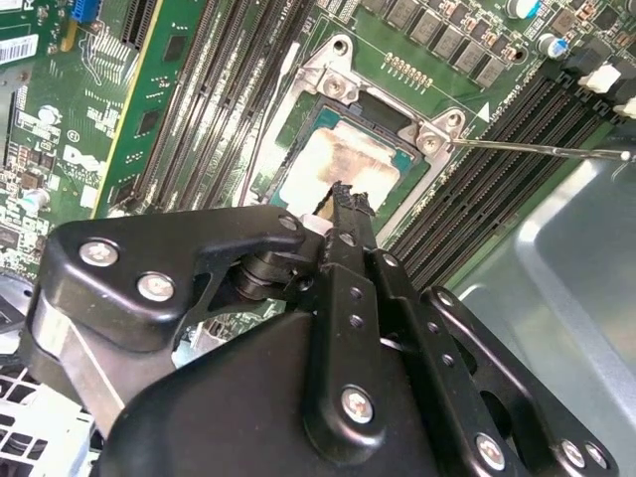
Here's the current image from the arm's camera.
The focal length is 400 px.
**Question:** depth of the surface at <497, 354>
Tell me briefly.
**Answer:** I'd say 4.1 inches.

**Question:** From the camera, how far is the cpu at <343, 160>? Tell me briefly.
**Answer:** Around 6.5 inches.

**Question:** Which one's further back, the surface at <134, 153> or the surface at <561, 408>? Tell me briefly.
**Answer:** Probably the surface at <134, 153>.

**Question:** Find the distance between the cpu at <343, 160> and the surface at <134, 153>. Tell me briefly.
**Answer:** Around 3.3 inches, point to point.

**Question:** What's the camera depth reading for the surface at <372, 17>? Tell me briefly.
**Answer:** About 5.6 inches from the camera.

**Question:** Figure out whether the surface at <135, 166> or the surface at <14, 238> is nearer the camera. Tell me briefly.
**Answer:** It looks like the surface at <135, 166> is nearer.

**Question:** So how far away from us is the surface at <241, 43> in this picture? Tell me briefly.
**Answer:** The surface at <241, 43> sits about 5.8 inches away.

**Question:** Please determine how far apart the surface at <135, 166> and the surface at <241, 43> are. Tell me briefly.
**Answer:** Approximately 2.6 inches.

